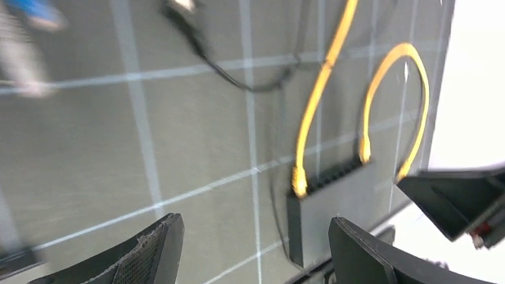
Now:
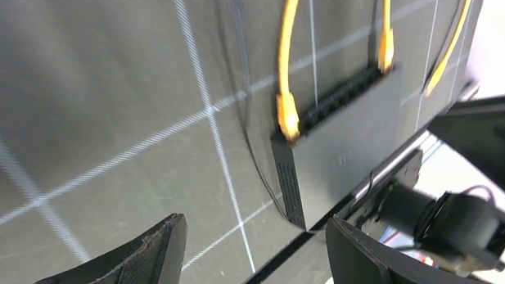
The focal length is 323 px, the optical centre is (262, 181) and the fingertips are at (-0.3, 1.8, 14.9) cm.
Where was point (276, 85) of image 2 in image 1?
[293, 162]
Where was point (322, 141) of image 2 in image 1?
[320, 202]
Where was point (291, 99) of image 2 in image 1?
[303, 170]
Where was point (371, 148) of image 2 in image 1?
[354, 217]
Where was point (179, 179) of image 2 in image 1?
[228, 210]
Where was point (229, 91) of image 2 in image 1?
[267, 160]
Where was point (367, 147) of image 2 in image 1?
[351, 216]
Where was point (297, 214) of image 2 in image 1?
[298, 254]
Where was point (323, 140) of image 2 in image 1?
[321, 202]
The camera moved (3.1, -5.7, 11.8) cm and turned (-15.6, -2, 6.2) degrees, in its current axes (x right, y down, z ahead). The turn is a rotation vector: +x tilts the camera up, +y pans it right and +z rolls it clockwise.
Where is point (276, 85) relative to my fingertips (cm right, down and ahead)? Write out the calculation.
Same point in image 1: (293, 162)
Lens distortion: small
With the camera's turn undone = (293, 162) rotated by (15.6, 2, -6.2) degrees = (299, 66)
Shift in x = 299 - 276 = 23 px
Pixels from centre = 299 - 262 = 37 px
Depth = (focal length * move right - pixels from centre * move ahead) / shift = (323 * 3.1 - 37 * 11.8) / 23 = (1001.3 - 436.6) / 23 = 564.7 / 23 = 24.6 cm
Right of the camera = (x - centre x) * depth / focal length = (276 - 262) * 24.6 / 323 = 1.1 cm
Down from the camera = (y - centre y) * depth / focal length = (85 - 181) * 24.6 / 323 = -7.3 cm
From the fingertips = (right, down, depth) - fingertips = (1.1, -7.3, 24.6) - (-0.3, 1.8, 14.9) = (1.4, -9.1, 9.7) cm
Between the fingers? no
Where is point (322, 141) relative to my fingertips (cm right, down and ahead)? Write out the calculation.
Same point in image 1: (320, 202)
Lens distortion: small
With the camera's turn undone = (320, 202) rotated by (15.6, 2, -6.2) degrees = (330, 106)
Shift in y = 106 - 141 = -35 px
Pixels from centre = 106 - 181 = -75 px
Depth = (focal length * move down - pixels from centre * move ahead) / shift = (323 * (-5.7) - (-75) * 11.8) / (-35) = (-1841.1 - (-885)) / (-35) = -956.1 / (-35) = 27.3 cm
Right of the camera = (x - centre x) * depth / focal length = (322 - 262) * 27.3 / 323 = 5.1 cm
Down from the camera = (y - centre y) * depth / focal length = (141 - 181) * 27.3 / 323 = -3.4 cm
From the fingertips = (right, down, depth) - fingertips = (5.1, -3.4, 27.3) - (-0.3, 1.8, 14.9) = (5.4, -5.2, 12.4) cm
Between the fingers? no
